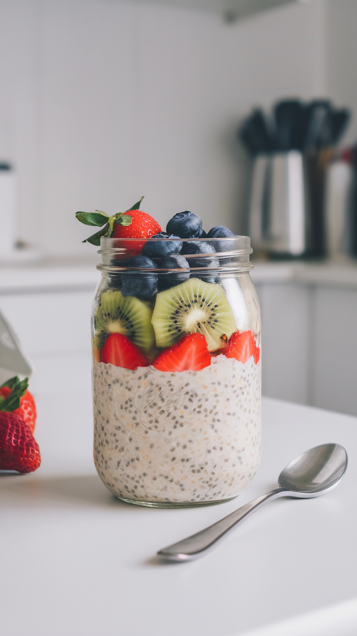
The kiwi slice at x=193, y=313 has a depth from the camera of 44.3 centimeters.
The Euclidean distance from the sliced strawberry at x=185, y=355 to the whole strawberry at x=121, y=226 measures 7.7 centimeters.
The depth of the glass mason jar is 44.7 centimeters.
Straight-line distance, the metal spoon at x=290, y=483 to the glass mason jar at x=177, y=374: 8.7 centimeters.
